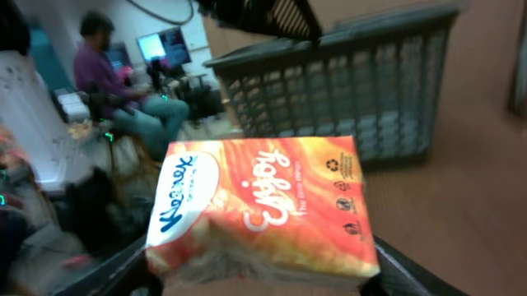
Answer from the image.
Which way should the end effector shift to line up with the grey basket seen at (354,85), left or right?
right
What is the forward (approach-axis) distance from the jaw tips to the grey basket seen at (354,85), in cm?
37.2 centimeters
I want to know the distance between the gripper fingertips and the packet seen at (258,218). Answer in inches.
0.8 inches
